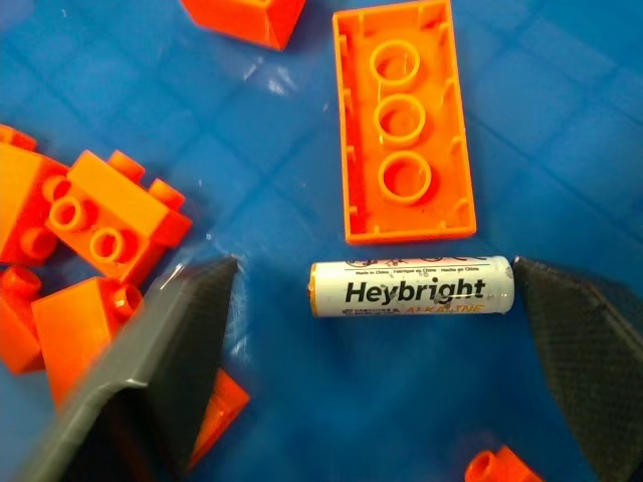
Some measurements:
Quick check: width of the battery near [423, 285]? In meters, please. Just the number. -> 0.013
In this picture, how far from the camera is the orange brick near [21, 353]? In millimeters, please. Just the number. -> 101
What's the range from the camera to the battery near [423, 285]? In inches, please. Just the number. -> 3.6
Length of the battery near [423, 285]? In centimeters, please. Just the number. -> 4.8
